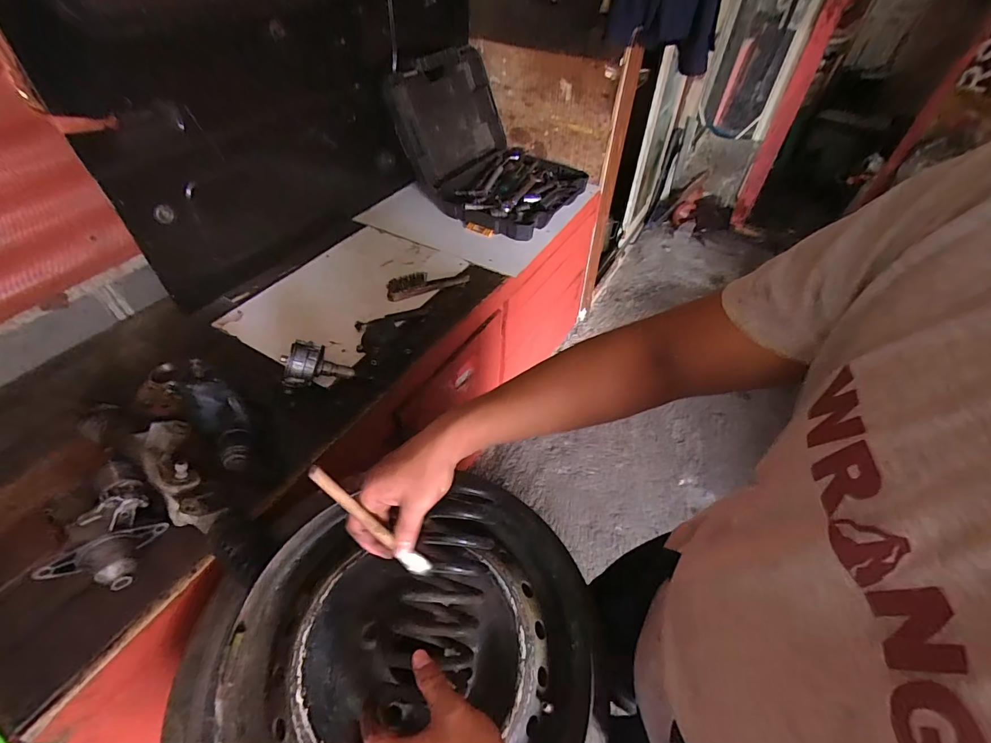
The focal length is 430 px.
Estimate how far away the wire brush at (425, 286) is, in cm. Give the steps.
Edge pixels: (386, 294), (467, 273)
Real span parallel to the image plane ≈ 21.2 cm
Span in the image = √((467 − 386)² + (294 − 273)²) = 84 px
Depth = focal length × real span ÷ span in the image = 430 × 21.2 ÷ 84 = 108.5 cm
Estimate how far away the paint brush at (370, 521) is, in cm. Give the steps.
Edge pixels: (308, 471), (428, 573)
Real span parallel to the image plane ≈ 14.4 cm
Span in the image = √((428 − 308)² + (573 − 471)²) = 157 px
Depth = focal length × real span ÷ span in the image = 430 × 14.4 ÷ 157 = 39.4 cm
